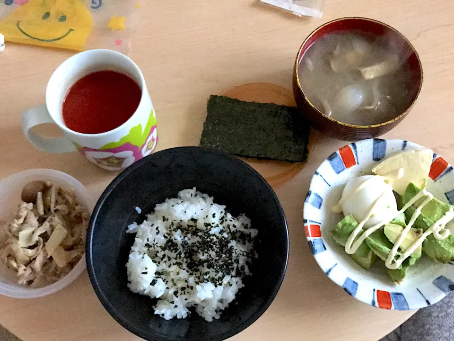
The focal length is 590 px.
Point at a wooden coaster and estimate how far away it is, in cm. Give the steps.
Location: (280, 99)
Edges: (257, 83), (285, 181)
Apparent size = sqrt((285 - 257)^2 + (181 - 83)^2) = 102 px
Actual size ≈ 10.0 cm
Depth = focal length * actual size / apparent size = 590 * 10.0 / 102 = 57.8 cm
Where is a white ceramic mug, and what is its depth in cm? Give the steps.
Location: (101, 143)
Edges: (46, 90), (155, 145)
Apparent size = sqrt((155 - 46)^2 + (145 - 90)^2) = 122 px
Actual size ≈ 10.1 cm
Depth = focal length * actual size / apparent size = 590 * 10.1 / 122 = 48.8 cm
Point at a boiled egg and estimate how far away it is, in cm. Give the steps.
Location: (369, 200)
Edges: (343, 191), (397, 210)
Apparent size = sqrt((397 - 343)^2 + (210 - 191)^2) = 57 px
Actual size ≈ 4.8 cm
Depth = focal length * actual size / apparent size = 590 * 4.8 / 57 = 49.7 cm
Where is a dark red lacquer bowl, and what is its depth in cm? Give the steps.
Location: (338, 125)
Edges: (327, 134), (383, 23)
Apparent size = sqrt((383 - 327)^2 + (134 - 23)^2) = 124 px
Actual size ≈ 11.1 cm
Depth = focal length * actual size / apparent size = 590 * 11.1 / 124 = 52.8 cm
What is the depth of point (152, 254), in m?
0.51
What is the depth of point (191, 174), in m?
0.52
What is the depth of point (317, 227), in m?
0.50
